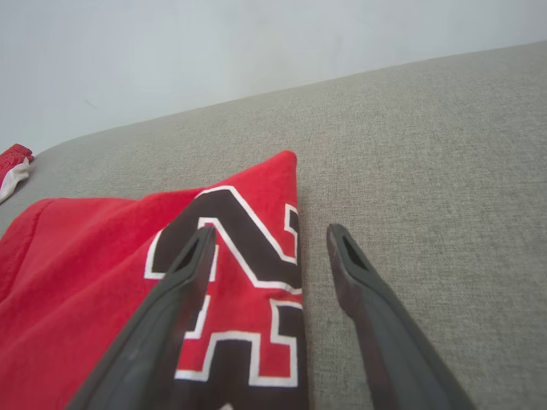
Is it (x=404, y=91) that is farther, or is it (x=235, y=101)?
(x=235, y=101)

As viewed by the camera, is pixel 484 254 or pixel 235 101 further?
pixel 235 101

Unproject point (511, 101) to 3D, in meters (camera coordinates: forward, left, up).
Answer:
(0.185, -0.167, 0.072)

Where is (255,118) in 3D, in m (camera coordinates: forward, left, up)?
(0.281, 0.018, 0.087)

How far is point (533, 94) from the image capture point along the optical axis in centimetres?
18.5

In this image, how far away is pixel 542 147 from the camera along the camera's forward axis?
0.481ft

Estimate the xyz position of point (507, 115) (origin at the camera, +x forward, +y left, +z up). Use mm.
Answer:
(174, -153, 58)

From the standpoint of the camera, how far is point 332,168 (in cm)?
18.3

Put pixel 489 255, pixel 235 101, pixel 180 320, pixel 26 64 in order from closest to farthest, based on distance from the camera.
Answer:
pixel 180 320, pixel 489 255, pixel 235 101, pixel 26 64

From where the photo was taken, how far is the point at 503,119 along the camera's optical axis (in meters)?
0.17

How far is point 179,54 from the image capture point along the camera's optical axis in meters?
0.51

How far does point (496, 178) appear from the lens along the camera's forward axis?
141 millimetres

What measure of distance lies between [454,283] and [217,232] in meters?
0.10

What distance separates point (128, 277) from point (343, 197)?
116 mm

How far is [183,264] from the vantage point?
0.282 ft

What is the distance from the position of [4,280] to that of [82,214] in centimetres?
5.6

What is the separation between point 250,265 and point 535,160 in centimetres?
16.0

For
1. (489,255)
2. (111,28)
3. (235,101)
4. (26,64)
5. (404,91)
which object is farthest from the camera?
(26,64)

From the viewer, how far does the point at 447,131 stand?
179 mm

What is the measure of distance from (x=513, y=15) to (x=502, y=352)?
49.3cm

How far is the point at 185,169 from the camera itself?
23.9 cm

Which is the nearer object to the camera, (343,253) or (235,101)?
(343,253)

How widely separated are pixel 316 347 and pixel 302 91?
0.896ft
